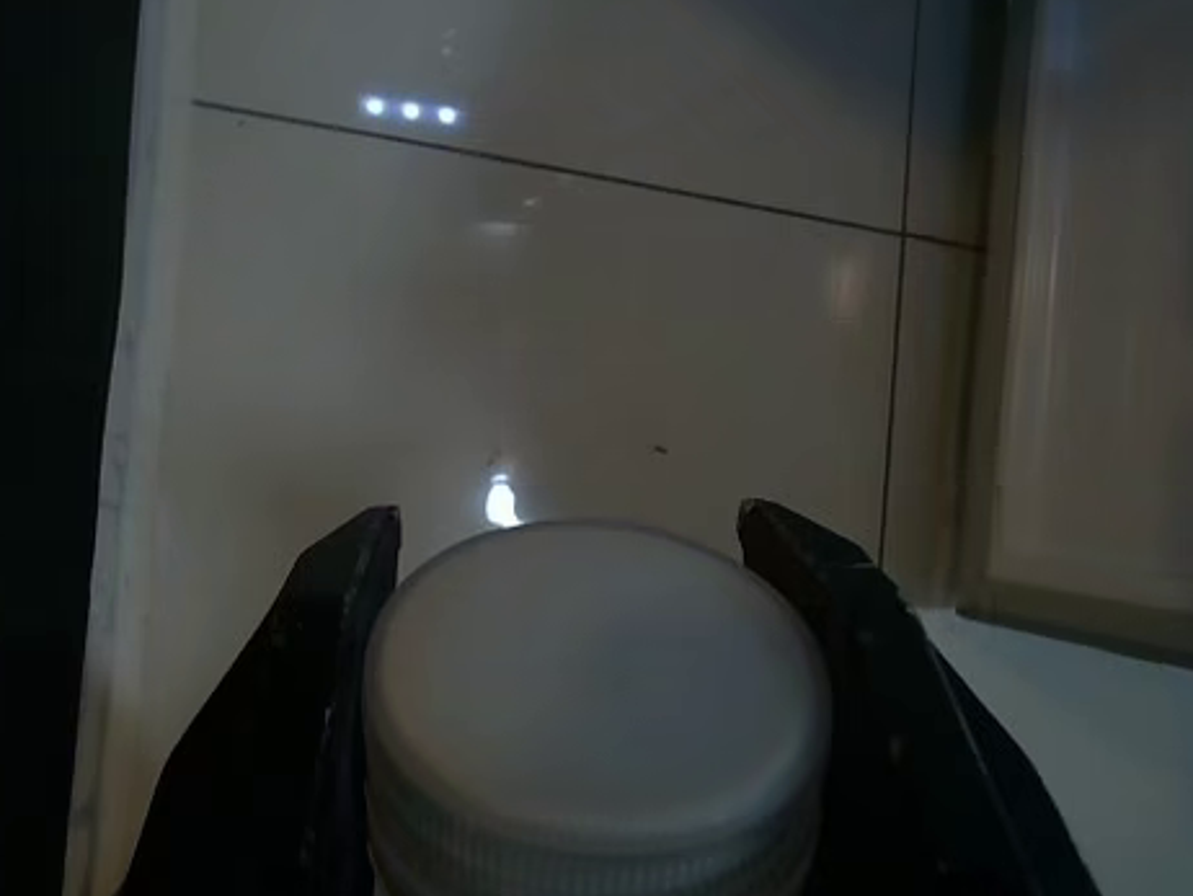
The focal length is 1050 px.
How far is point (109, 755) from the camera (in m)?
0.63
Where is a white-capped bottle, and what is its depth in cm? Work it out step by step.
Position in the image: (595, 729)
Edges: (370, 774), (822, 774)
Span in pixels = 822 − 370 = 452 px
Real span ≈ 2.9 cm
Distance = focal length × real span ÷ span in pixels = 1050 × 2.9 ÷ 452 = 6.7 cm
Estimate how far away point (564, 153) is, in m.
0.74
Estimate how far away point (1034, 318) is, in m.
0.76
